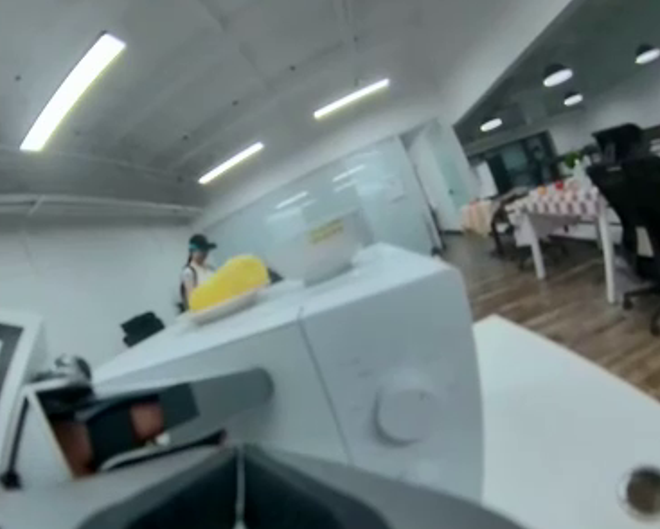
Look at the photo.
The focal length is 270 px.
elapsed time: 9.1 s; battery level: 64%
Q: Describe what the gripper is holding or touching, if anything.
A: The gripper appears to be gripping the grey handle on the front of the white appliance, though the contact itself isn't clearly visible.
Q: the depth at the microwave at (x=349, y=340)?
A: About 164 mm
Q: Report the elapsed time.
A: 9.1 s
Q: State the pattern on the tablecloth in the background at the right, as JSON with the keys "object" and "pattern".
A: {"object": "tablecloth", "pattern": "checkered"}
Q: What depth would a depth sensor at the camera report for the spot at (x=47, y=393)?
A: About 53 mm
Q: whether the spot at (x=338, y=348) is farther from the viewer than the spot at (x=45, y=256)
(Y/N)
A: N
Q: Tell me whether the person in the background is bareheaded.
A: No, the person is wearing a dark cap.
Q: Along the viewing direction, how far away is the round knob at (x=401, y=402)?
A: About 158 mm
